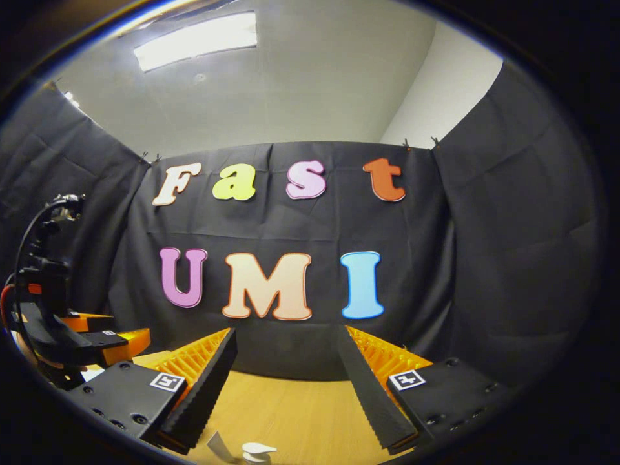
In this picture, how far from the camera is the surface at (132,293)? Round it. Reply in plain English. 77cm or so.
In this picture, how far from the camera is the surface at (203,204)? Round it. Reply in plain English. 98cm or so.
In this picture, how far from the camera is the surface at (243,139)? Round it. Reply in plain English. 245cm or so.
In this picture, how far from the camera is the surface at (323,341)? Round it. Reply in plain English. 72cm or so.
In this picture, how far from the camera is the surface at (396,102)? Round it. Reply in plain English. 176cm or so.
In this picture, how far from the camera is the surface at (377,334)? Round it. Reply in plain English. 72cm or so.
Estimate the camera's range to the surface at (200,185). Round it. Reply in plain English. 104cm, roughly.
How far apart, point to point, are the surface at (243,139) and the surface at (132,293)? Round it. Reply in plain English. About 249cm apart.
